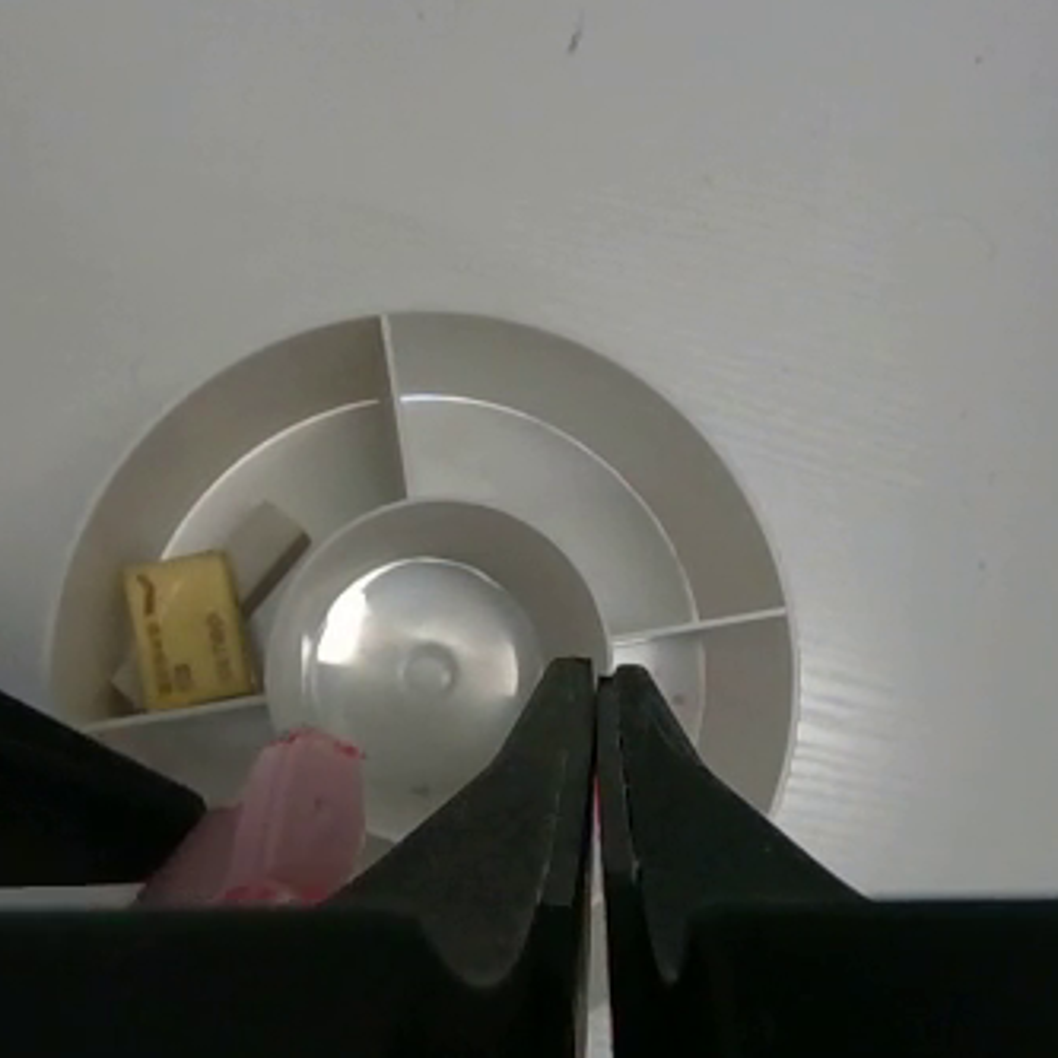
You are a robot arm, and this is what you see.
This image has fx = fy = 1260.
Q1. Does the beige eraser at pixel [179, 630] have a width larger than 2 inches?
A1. no

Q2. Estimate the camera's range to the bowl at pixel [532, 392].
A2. I'd say 27 centimeters.

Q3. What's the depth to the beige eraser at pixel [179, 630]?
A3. Approximately 26 centimeters.

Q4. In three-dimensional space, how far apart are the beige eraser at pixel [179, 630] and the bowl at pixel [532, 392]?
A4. It comes to 9 centimeters.

